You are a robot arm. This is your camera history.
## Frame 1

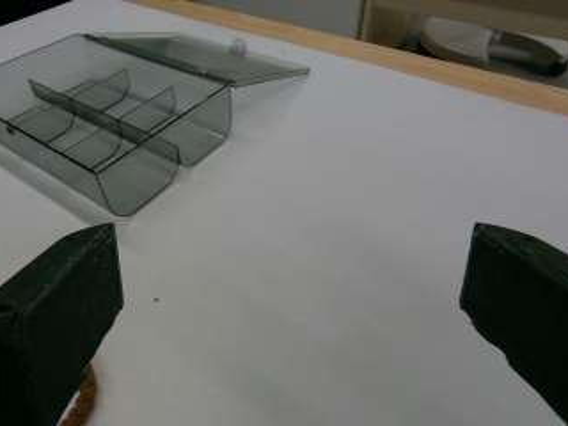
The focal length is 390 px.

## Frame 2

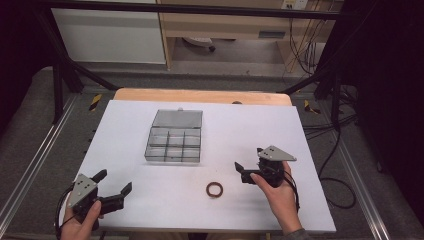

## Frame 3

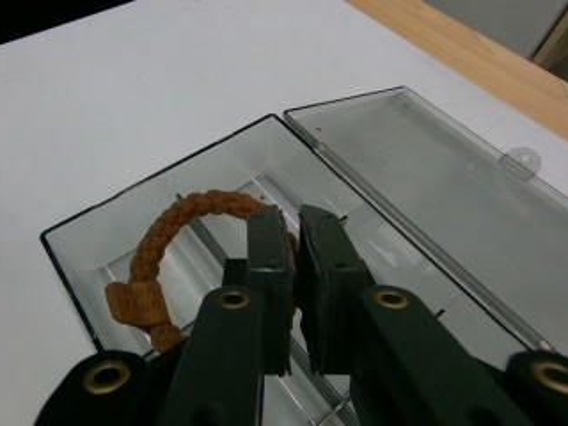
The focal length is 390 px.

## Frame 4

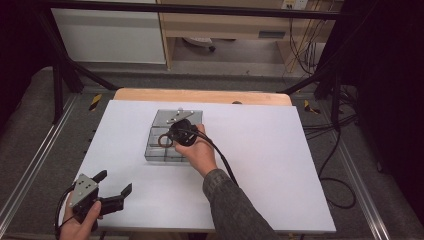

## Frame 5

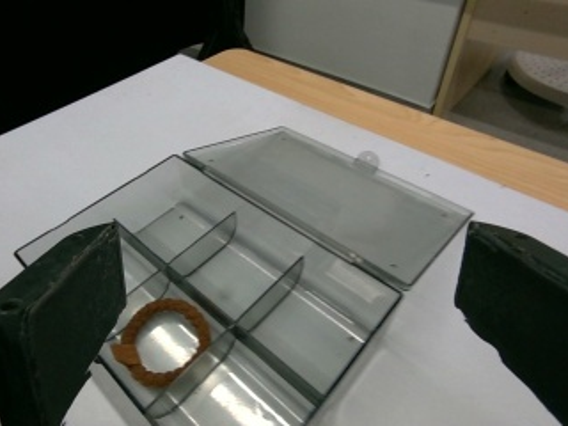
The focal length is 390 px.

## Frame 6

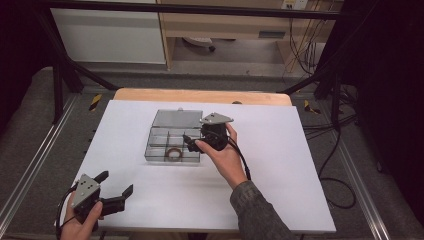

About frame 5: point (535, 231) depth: 0.282 m
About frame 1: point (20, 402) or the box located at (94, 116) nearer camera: point (20, 402)
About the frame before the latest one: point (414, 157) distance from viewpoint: 0.342 m
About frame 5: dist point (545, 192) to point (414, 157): 0.113 m
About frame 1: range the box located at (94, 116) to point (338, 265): 0.219 m
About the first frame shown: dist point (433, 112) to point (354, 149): 0.091 m
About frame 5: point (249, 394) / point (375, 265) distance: 0.096 m
